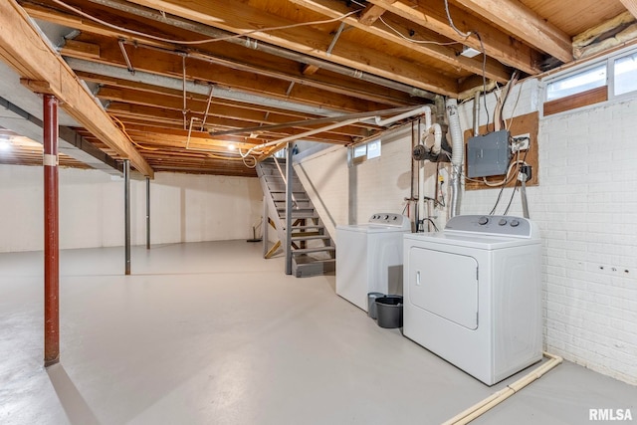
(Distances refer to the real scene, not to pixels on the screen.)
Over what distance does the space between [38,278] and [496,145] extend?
20.6 feet

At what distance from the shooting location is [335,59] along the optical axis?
211 cm

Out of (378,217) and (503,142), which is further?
(378,217)

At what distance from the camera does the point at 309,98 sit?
2941mm

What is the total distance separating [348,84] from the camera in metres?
2.71

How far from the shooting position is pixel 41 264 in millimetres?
5277

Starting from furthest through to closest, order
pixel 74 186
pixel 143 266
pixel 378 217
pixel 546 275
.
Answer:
pixel 74 186 > pixel 143 266 > pixel 378 217 > pixel 546 275

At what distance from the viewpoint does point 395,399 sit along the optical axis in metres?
1.68

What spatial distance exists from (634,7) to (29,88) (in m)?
3.60

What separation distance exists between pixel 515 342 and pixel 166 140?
5.03 meters

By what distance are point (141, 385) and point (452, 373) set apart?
6.67 ft

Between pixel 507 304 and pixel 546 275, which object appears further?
pixel 546 275

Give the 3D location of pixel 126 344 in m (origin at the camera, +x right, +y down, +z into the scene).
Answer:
(-1.56, 1.08, 2.32)

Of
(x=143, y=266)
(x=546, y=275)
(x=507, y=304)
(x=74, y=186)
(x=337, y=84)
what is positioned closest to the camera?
(x=507, y=304)

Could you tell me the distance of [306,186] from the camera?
641cm

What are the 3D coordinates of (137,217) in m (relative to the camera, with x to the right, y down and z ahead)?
(-4.87, 0.13, 7.69)

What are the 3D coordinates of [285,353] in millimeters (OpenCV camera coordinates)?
(-256, 1084, 2188)

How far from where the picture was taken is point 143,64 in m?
2.24

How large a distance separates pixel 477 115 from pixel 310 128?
2.17 m

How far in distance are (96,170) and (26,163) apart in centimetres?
125

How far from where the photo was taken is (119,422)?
1.50 meters

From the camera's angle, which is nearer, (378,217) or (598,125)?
(598,125)

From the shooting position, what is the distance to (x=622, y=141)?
6.05 feet
